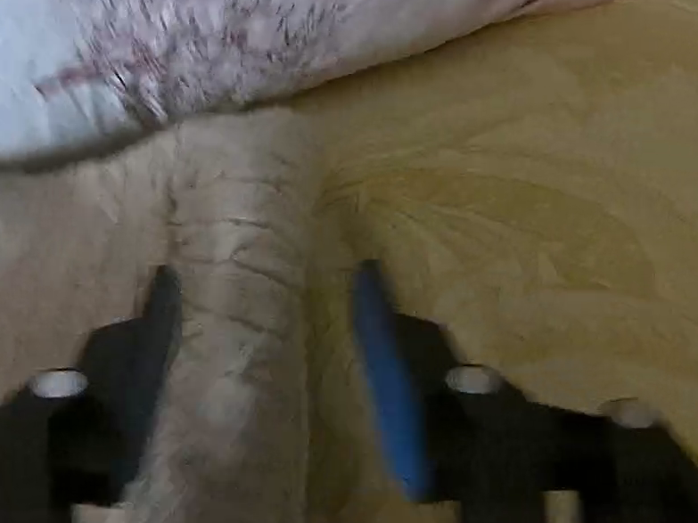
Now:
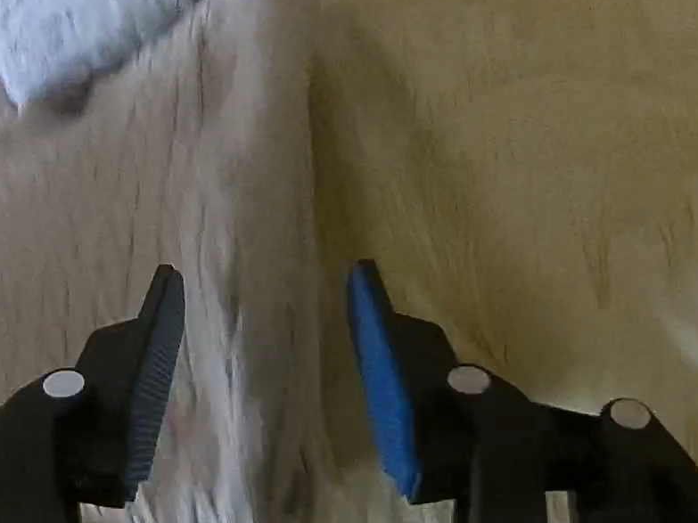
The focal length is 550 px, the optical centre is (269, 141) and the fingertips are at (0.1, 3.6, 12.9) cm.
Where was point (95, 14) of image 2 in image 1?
[19, 120]
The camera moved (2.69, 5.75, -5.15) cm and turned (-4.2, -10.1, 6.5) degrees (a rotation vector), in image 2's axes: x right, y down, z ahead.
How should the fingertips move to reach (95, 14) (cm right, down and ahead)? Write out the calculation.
In image 1: (19, 120)
Lens distortion: too large to triangulate
Depth ≈ 30.6 cm
Right of the camera ≈ -10.2 cm
Down from the camera ≈ -7.5 cm
From the fingertips = (right, down, depth) − fingertips = (-10.2, -7.5, 30.6) − (0.1, 3.6, 12.9) = (-10.3, -11.1, 17.7) cm
Between the fingers? no
